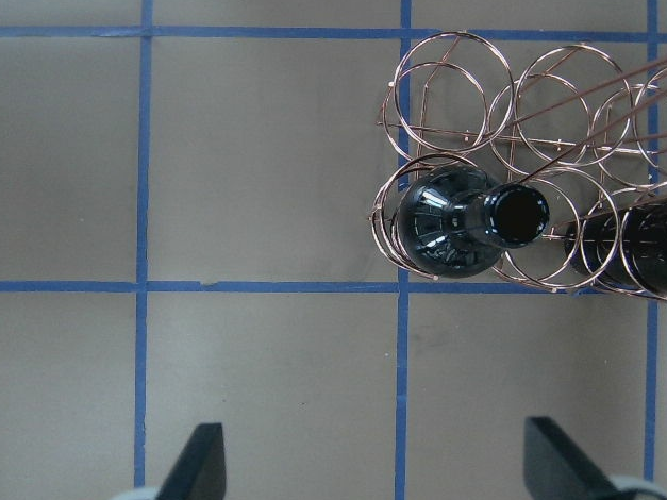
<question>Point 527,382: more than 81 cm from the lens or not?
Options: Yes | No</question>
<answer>No</answer>
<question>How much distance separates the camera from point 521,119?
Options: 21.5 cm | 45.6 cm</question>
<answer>45.6 cm</answer>
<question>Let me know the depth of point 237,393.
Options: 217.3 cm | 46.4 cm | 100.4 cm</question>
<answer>46.4 cm</answer>
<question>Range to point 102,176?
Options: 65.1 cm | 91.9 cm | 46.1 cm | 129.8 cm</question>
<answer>46.1 cm</answer>
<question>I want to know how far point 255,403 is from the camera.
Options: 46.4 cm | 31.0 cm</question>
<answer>46.4 cm</answer>
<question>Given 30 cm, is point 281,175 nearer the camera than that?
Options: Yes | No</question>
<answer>No</answer>
